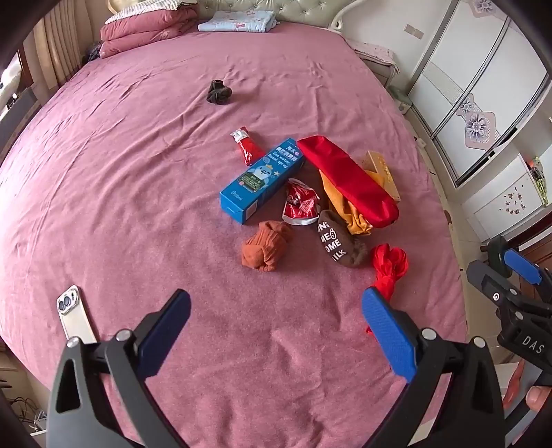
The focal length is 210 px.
From the lens, the point at (x=166, y=79) is about 48.4 centimetres away.
The z-distance from the camera to the point at (x=334, y=129) is 44.5 centimetres.
The Euclidean distance from the point at (x=250, y=321) to the point at (x=334, y=129) measures 43.9 centimetres.
The depth at the point at (x=166, y=384) is 20.4 centimetres.
